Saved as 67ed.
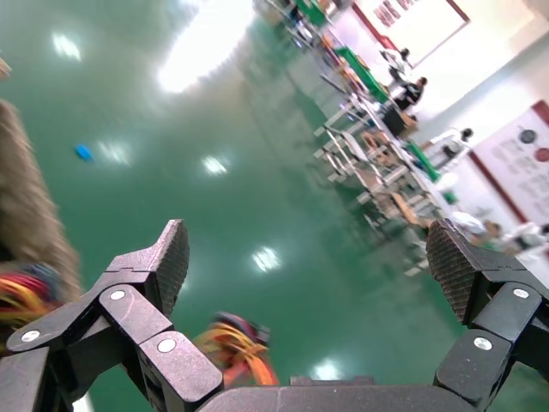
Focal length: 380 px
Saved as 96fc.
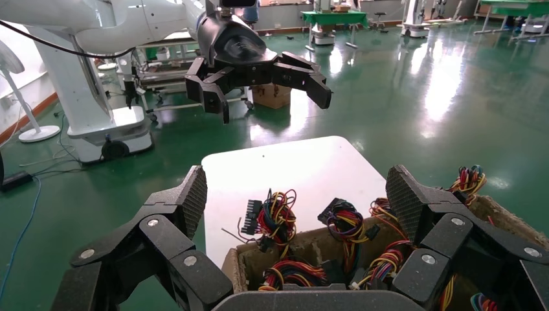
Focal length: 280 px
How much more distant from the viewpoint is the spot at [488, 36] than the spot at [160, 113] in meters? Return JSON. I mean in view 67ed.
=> {"value_m": 4.71}
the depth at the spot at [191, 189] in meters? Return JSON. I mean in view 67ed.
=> {"value_m": 2.15}
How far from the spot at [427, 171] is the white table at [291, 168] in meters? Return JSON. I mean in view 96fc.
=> {"value_m": 1.51}
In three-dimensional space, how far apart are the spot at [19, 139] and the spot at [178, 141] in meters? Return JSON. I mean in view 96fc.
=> {"value_m": 1.40}
